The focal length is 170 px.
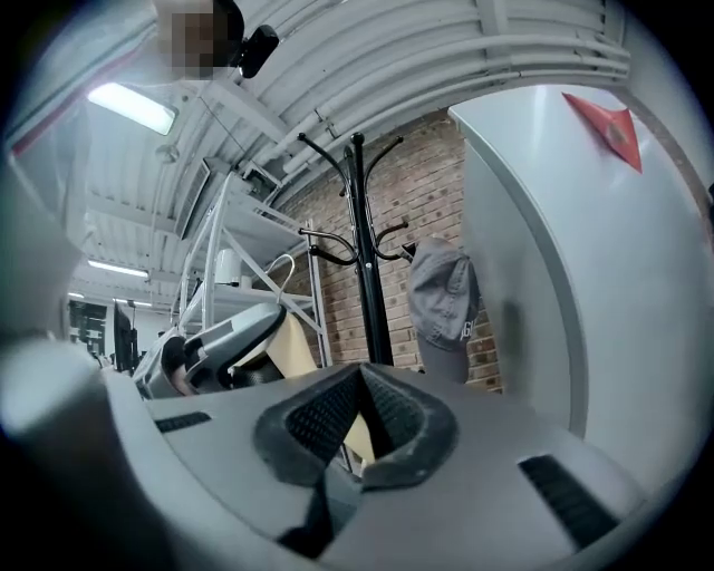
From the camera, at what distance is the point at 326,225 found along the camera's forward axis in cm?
118.6

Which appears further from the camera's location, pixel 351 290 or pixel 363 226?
pixel 351 290

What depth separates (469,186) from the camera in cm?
33.9

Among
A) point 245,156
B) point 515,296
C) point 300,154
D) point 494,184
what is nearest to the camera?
point 494,184

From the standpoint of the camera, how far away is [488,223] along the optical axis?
0.320m

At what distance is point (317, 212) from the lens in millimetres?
1265

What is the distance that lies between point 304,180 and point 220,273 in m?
1.213

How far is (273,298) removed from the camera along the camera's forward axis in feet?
2.564

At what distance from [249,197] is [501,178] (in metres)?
1.014

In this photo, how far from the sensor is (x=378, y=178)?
3.345ft

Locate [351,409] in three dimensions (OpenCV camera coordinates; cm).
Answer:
(-0.4, 8.3, 9.4)

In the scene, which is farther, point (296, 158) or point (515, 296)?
point (296, 158)

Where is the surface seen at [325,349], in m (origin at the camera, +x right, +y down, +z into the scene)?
(-0.187, 0.376, 0.896)

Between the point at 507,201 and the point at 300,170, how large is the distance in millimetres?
1462

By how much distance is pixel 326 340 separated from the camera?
0.917 metres

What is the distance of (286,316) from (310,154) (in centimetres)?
141.2

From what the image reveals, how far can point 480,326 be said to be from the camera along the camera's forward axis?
64.2 centimetres

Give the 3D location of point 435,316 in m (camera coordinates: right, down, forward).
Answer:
(0.122, 0.054, 0.251)

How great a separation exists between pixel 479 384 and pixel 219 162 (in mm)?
2469

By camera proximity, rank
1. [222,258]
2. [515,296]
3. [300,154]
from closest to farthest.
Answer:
1. [515,296]
2. [222,258]
3. [300,154]

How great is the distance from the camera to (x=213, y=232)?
541 mm

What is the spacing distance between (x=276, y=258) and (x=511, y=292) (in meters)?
1.456
